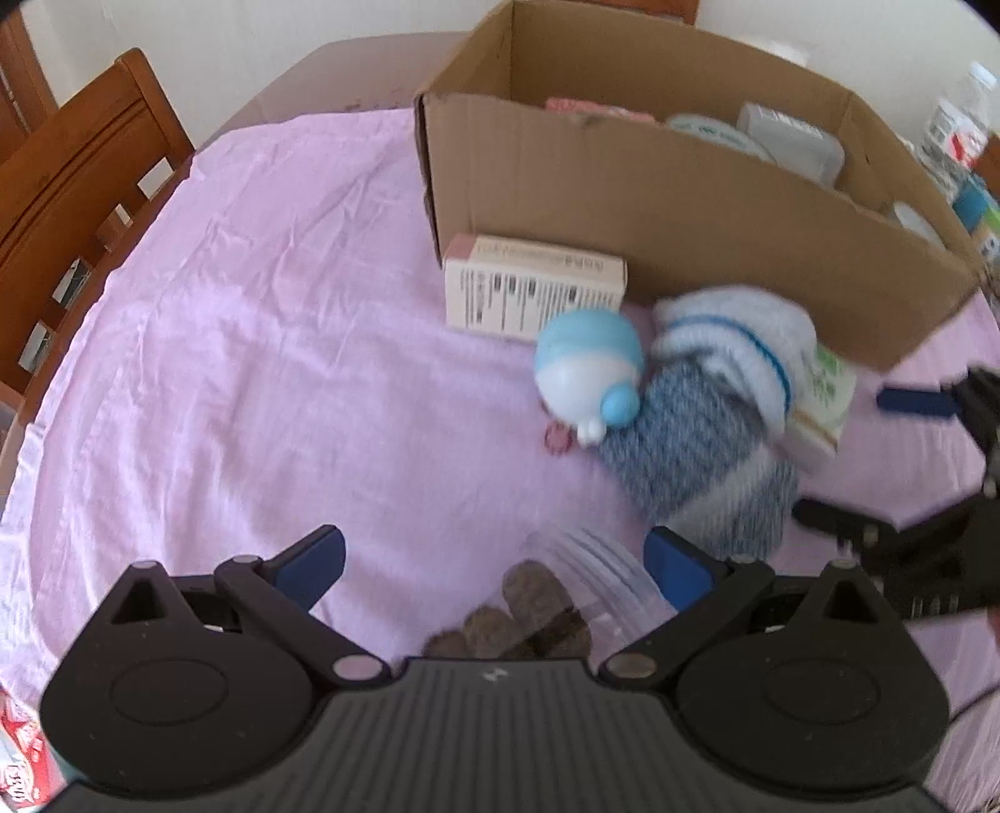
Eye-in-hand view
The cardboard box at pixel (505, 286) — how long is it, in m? I make the cardboard box at pixel (505, 286) about 0.077 metres.
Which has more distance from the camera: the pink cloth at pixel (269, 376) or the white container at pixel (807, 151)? It's the white container.
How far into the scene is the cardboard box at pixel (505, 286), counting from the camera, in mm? Estimated at 195 millimetres.
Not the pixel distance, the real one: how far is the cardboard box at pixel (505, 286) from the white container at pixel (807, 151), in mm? About 273 millimetres, straight-line.
